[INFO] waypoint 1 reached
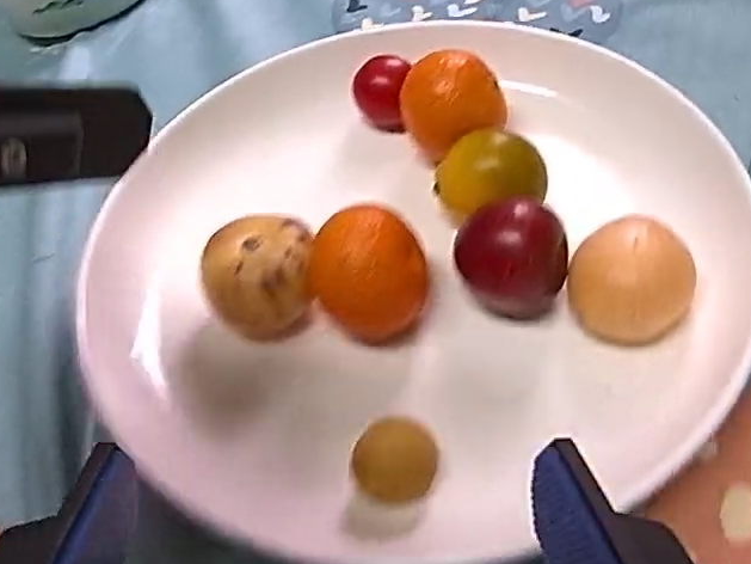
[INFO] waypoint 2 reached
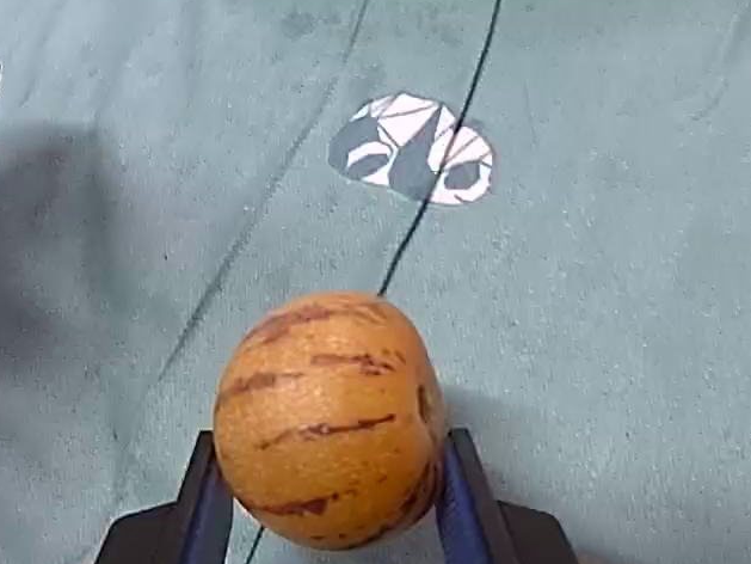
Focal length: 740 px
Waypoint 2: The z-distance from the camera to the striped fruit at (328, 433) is 3.8 in.
